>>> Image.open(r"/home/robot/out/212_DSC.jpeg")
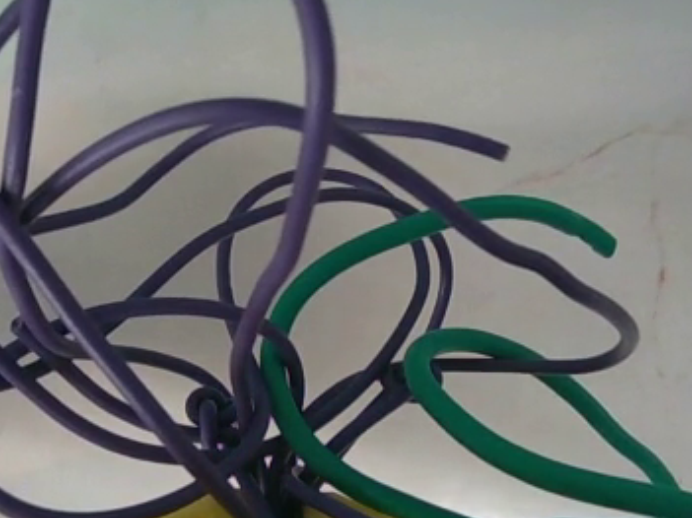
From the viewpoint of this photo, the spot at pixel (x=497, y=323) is 0.217m away.
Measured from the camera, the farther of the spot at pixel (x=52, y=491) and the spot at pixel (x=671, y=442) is the spot at pixel (x=52, y=491).
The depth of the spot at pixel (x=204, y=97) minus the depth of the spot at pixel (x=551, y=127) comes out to 0.084m.
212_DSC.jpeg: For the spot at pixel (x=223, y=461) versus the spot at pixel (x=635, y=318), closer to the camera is the spot at pixel (x=223, y=461).
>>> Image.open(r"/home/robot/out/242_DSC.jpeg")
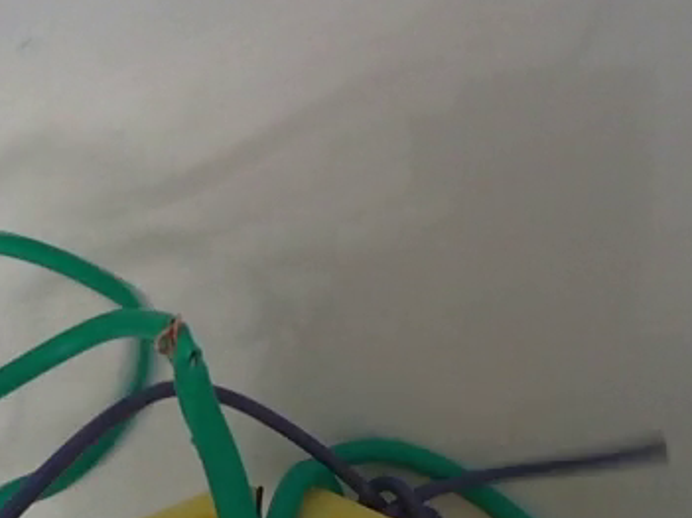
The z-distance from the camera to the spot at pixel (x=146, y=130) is 0.101m.
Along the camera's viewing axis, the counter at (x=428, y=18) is 0.092m out.
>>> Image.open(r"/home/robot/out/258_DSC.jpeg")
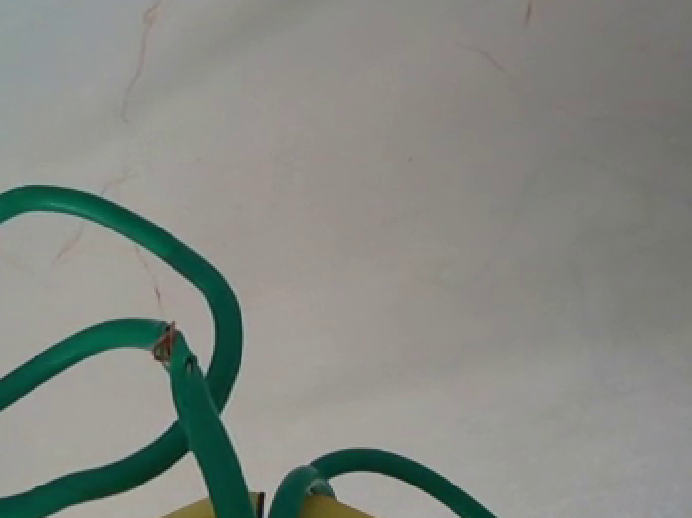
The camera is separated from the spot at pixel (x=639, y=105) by 0.144m.
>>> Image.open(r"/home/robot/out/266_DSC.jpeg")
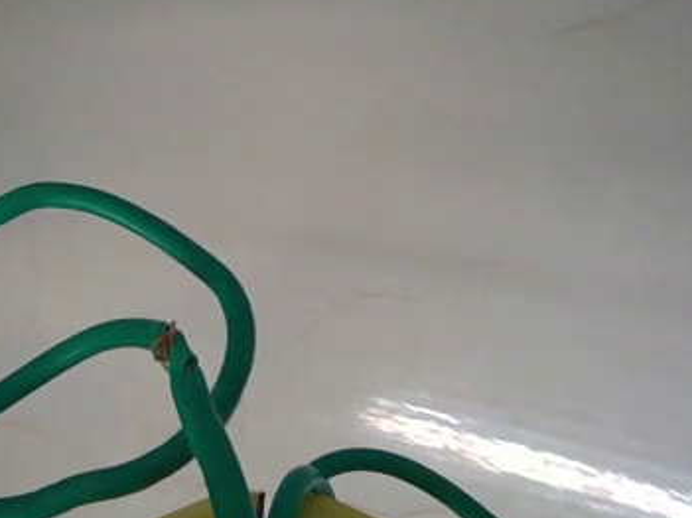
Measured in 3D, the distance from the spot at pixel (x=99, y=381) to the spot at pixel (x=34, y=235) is 0.067m.
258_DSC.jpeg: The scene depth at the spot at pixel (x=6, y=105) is 0.240m.
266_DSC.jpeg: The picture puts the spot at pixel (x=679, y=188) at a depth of 0.179m.
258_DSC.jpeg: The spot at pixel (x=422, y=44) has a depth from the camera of 0.164m.
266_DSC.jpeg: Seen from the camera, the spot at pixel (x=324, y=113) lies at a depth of 0.226m.
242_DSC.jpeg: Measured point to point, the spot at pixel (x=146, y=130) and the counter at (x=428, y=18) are 0.039m apart.
